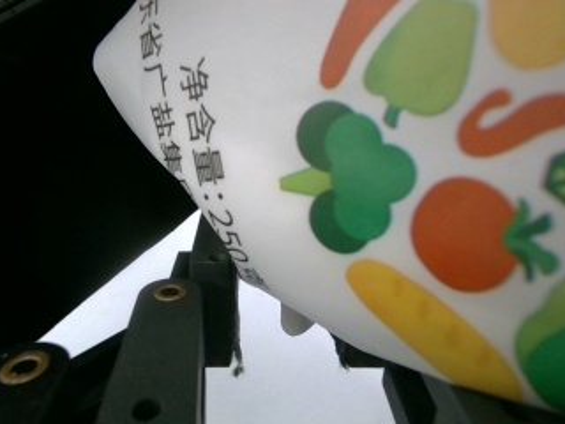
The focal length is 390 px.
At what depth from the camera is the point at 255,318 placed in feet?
0.826

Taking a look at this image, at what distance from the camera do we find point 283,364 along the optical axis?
8.43 inches

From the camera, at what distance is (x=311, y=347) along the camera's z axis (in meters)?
0.215

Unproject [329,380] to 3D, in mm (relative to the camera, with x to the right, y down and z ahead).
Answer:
(23, 85, 195)

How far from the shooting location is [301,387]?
199 mm

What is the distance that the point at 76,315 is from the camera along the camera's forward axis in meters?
0.357

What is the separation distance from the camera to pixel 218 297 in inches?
3.32

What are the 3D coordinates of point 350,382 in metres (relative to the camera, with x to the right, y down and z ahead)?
(0.033, 0.083, 0.190)

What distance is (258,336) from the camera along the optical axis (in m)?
0.238

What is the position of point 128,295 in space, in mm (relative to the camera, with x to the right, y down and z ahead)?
(-144, 78, 344)

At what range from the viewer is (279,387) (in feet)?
0.669

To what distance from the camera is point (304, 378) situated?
0.202 m
